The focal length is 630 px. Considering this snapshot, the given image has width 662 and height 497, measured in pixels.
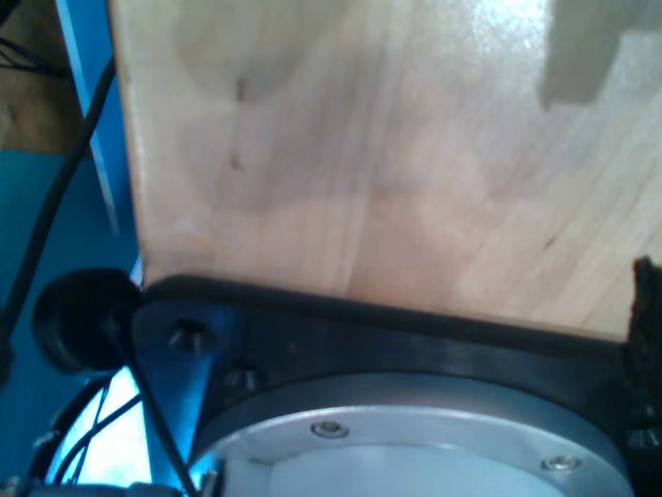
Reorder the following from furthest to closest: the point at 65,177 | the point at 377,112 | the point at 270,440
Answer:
the point at 65,177 → the point at 270,440 → the point at 377,112

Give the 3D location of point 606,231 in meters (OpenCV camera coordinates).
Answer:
(0.049, -0.004, 0.112)

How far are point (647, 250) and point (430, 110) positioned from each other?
5.0 centimetres

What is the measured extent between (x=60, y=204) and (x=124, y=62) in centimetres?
112.3

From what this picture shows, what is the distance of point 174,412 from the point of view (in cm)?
15.4

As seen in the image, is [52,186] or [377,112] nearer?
[377,112]

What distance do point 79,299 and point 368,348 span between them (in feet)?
0.209

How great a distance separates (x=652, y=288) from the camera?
0.404 feet

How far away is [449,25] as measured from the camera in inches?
3.47

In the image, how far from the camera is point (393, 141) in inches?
4.01

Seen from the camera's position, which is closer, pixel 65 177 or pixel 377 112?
pixel 377 112

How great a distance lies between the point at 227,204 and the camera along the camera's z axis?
4.49 inches

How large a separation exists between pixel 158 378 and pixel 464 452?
0.071 meters

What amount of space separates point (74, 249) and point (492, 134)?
1.050m

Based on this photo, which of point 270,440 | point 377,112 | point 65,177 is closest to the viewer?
point 377,112

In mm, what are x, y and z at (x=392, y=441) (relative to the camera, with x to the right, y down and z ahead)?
(14, 42, 141)

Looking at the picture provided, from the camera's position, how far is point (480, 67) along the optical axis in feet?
0.302

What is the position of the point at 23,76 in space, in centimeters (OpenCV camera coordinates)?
(-53.7, -31.0, 111.7)

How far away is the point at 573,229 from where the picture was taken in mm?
112

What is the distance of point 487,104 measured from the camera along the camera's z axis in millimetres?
96

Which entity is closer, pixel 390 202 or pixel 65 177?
pixel 390 202

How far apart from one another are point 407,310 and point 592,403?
0.157 ft

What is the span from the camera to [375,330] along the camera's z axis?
12.9cm
